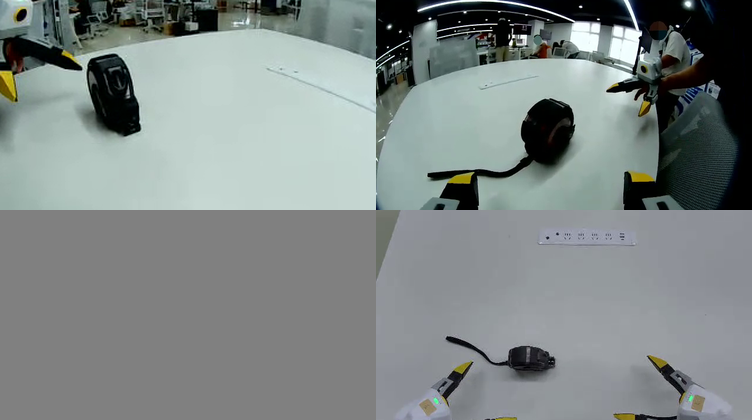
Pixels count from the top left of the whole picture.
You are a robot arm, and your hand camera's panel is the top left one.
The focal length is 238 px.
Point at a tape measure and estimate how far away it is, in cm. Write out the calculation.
Location: (114, 93)
Endpoints: (102, 56), (122, 133)
Span in pixels = √((122 - 102)² + (133 - 56)²) = 80 px
True span ≈ 10.1 cm
Distance from the camera = focal length · true span / span in pixels = 238 · 10.1 / 80 = 30.0 cm
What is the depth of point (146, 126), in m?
0.307
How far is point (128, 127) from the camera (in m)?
0.287
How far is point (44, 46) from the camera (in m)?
0.343
